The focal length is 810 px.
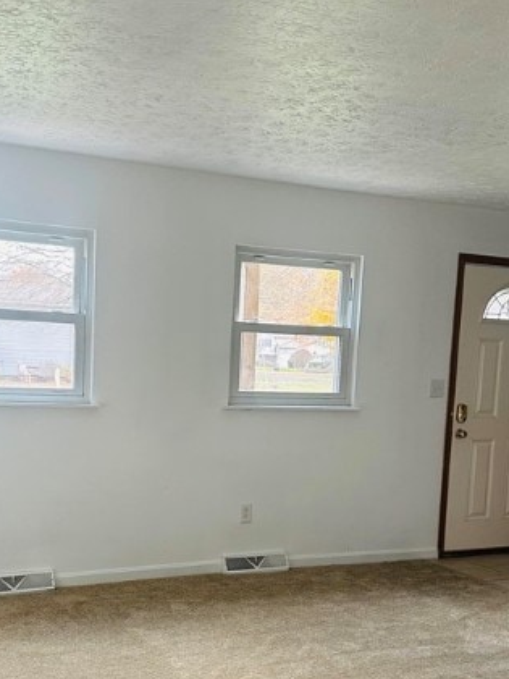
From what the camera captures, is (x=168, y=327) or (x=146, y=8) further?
(x=168, y=327)

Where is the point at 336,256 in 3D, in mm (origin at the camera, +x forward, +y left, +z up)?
(5400, -523, 519)

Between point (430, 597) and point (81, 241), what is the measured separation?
9.52ft

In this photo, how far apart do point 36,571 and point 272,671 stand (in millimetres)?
1663

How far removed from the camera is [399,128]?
388 cm

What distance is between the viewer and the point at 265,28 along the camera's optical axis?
107 inches

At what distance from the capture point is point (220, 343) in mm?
5008

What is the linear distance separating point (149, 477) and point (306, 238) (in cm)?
180

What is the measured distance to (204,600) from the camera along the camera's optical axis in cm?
439

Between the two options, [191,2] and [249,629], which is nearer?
[191,2]

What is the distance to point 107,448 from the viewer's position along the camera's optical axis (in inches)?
182

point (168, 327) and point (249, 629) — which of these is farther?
point (168, 327)

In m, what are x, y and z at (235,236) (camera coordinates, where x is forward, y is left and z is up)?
(5.04, 0.12, 0.61)

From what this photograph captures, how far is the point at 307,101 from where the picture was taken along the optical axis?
3497mm

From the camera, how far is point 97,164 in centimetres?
463

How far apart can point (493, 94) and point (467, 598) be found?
2869mm

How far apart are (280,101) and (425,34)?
0.85m

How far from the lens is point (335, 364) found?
216 inches

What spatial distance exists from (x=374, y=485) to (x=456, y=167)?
7.02ft

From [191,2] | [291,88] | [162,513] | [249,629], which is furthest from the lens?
[162,513]

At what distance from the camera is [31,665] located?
10.9ft

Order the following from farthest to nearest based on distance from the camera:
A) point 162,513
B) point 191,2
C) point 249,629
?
point 162,513 → point 249,629 → point 191,2

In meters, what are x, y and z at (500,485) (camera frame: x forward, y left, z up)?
(6.07, -1.82, -1.09)
